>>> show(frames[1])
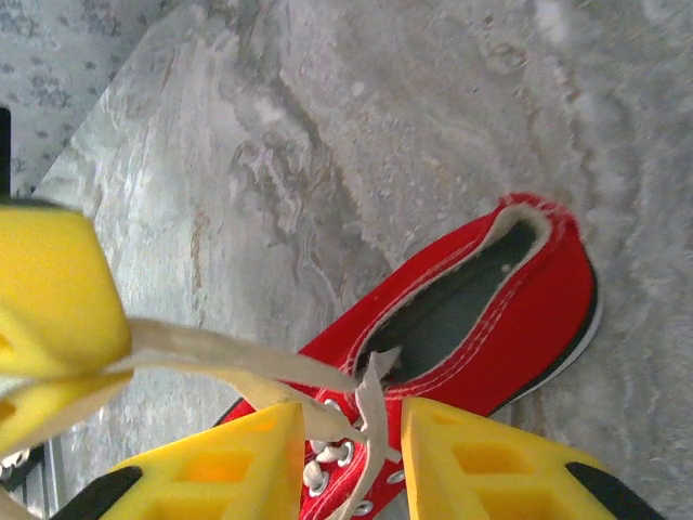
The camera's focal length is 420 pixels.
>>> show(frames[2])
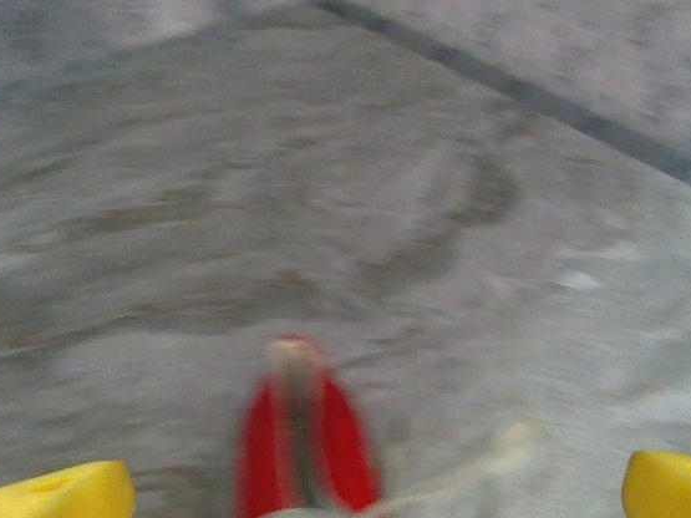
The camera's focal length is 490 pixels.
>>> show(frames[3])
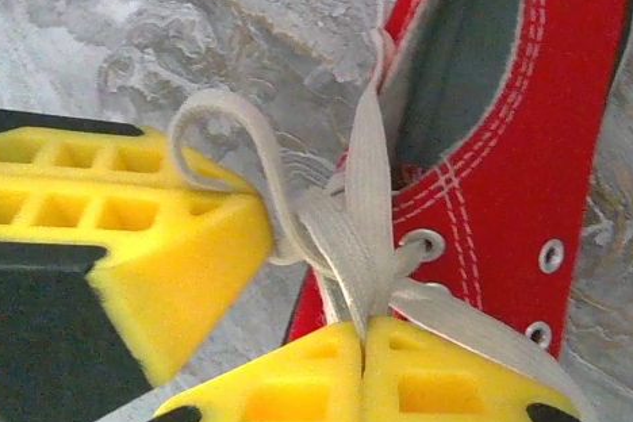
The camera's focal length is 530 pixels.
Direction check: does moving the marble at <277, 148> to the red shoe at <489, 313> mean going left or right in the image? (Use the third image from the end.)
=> right
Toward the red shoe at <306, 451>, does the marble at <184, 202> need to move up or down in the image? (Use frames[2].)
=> down
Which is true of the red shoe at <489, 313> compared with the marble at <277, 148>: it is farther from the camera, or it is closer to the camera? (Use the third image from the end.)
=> closer
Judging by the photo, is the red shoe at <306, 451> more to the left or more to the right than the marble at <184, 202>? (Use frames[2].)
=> right
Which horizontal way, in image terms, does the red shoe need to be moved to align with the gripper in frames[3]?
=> left
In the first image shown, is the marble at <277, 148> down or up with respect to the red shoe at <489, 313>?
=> up
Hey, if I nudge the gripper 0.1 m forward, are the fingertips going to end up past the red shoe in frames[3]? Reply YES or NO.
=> YES
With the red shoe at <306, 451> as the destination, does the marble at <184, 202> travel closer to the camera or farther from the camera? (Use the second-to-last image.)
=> closer
